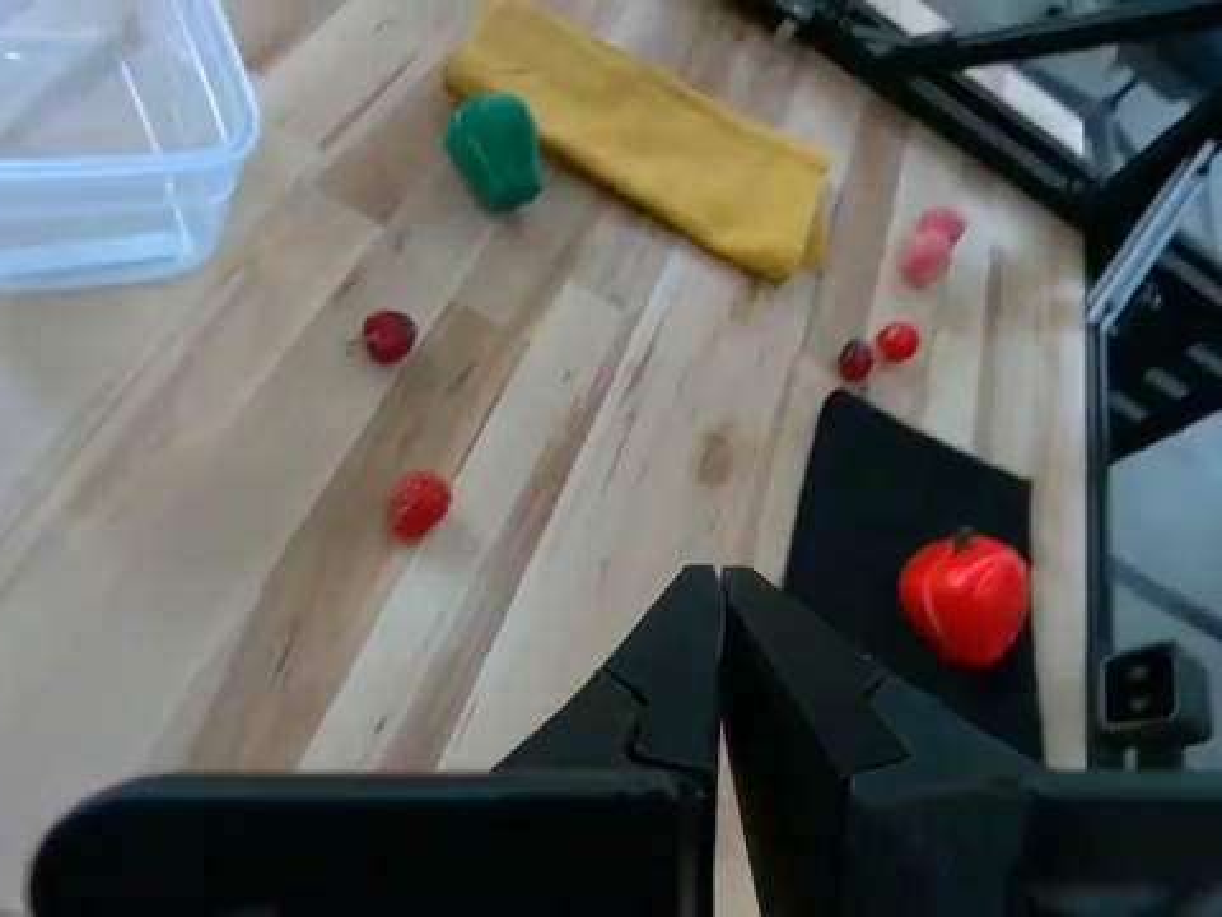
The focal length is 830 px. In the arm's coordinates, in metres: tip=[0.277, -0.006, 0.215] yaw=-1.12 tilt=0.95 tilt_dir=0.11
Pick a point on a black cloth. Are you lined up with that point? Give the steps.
Black cloth: at (897, 487)
Spot straight below the gripper: (410, 819)
Error right in the image ≈ 0.233 m
Error up in the image ≈ 0.178 m
Image right, in the arm's axes = (cos(yaw), sin(yaw)) = (cos(-1.12), sin(-1.12)) = (0.436, -0.900)
Image up, in the arm's axes = (-sin(yaw), cos(yaw)) = (0.900, 0.436)
Move = error right × image right + error up × image up = 0.233 × (0.436, -0.900) + 0.178 × (0.900, 0.436) = (0.262, -0.132) m
New position = tip + move = (0.277, -0.006) + (0.262, -0.132) = (0.539, -0.138) m
Distance to move = √(0.262² + (-0.132)²) = 0.293 m
Lined up (within 0.02 m)? 0.293 ≥ 0.02, so no
